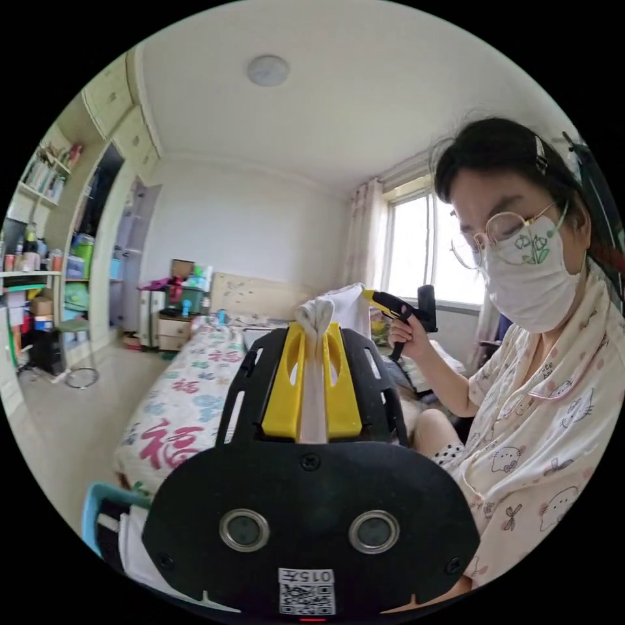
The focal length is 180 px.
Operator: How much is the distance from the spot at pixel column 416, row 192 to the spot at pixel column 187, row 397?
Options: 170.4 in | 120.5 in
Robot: 170.4 in
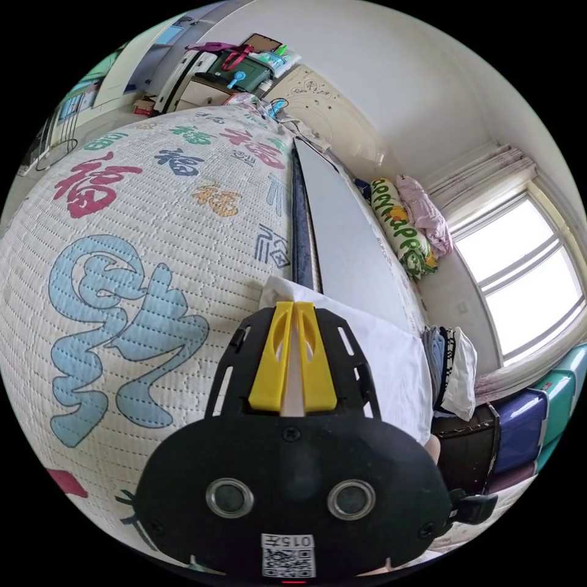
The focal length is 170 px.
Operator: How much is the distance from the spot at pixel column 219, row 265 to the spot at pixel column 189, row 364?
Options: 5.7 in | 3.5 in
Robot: 5.7 in
